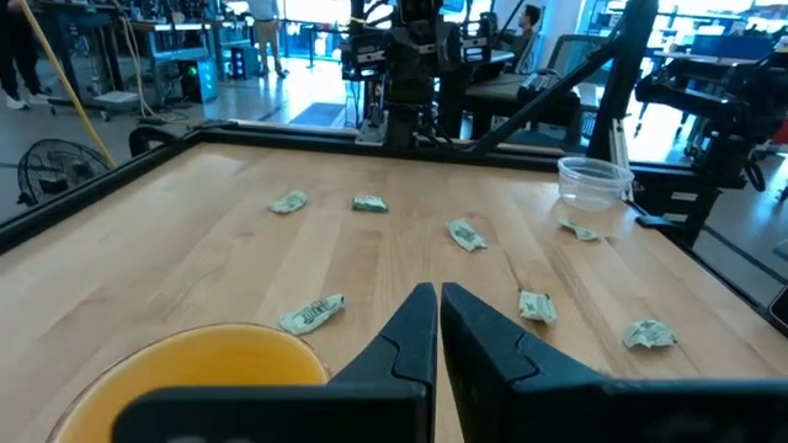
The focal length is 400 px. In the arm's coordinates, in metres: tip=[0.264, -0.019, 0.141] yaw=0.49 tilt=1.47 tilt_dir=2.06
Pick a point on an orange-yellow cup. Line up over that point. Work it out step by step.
Orange-yellow cup: pixel (217, 355)
Going straight down, the gripper lands: below the picture
Offset right in the picture ~ -0.078 m
Offset up in the picture ~ 0.032 m
Picture right, in the arm's axes = (cos(yaw), sin(yaw)) = (cos(0.49), sin(0.49)) = (0.882, 0.471)
Picture up, in the arm's axes = (-sin(yaw), cos(yaw)) = (-0.471, 0.882)
Move = offset right * picture right + offset up * picture up = -0.078 * (0.882, 0.471) + 0.032 * (-0.471, 0.882) = (-0.084, -0.009) m
Target = tip + move = (0.264, -0.019) + (-0.084, -0.009) = (0.180, -0.028) m
Distance to move = sqrt((-0.084)**2 + (-0.009)**2) = 0.084 m
Lined up to begin with (within 0.02 m)? 0.084 >= 0.02, so no
